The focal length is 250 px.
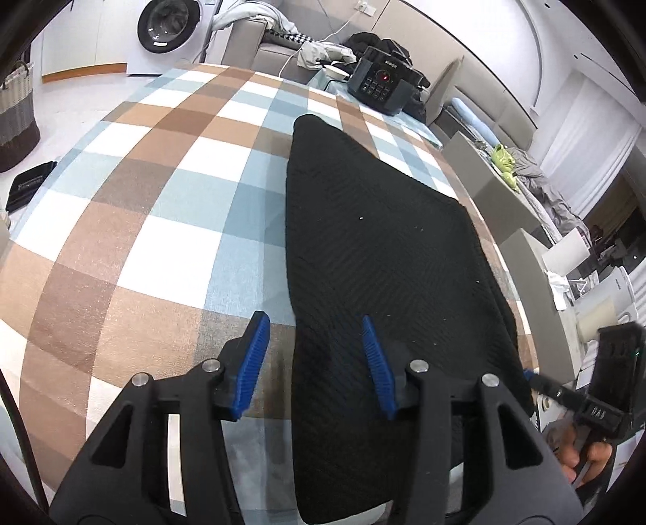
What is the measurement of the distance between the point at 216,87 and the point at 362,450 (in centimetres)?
48.9

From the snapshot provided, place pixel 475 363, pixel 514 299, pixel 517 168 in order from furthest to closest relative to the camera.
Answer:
pixel 517 168, pixel 514 299, pixel 475 363

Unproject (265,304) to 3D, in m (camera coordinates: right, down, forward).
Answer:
(-0.035, 0.034, 0.166)

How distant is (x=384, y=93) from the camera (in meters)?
0.809

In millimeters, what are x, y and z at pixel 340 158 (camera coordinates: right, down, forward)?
(27, -106, 261)

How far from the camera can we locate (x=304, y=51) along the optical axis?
1.076 meters

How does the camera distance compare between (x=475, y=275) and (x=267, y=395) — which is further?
(x=475, y=275)

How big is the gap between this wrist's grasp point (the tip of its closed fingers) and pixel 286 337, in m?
0.040

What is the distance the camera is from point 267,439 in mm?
114

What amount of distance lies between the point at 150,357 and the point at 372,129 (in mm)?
503

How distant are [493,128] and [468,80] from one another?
2.414 ft

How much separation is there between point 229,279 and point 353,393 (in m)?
0.111

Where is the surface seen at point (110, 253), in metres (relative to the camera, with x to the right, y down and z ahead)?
(-0.148, 0.000, 0.134)

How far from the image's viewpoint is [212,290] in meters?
0.155

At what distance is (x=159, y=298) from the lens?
136mm

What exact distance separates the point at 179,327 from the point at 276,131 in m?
0.271

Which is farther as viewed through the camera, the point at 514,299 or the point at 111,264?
the point at 514,299

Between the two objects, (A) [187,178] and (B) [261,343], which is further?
(A) [187,178]

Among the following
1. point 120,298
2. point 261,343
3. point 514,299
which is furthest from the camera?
point 514,299

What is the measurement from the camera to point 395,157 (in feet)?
1.338

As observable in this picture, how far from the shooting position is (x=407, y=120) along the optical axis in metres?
1.041

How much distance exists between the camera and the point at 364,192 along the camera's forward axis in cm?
24.4

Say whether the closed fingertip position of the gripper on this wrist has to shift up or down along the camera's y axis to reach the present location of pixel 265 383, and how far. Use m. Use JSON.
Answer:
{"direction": "down", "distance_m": 0.044}

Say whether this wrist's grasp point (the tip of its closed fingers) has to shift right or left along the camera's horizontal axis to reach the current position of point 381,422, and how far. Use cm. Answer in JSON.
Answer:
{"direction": "right", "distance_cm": 4.0}

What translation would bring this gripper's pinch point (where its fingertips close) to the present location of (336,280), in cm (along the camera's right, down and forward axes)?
(1.4, -1.6, 4.5)

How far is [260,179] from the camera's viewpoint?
0.236 m

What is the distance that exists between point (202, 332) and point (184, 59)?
186.0 centimetres
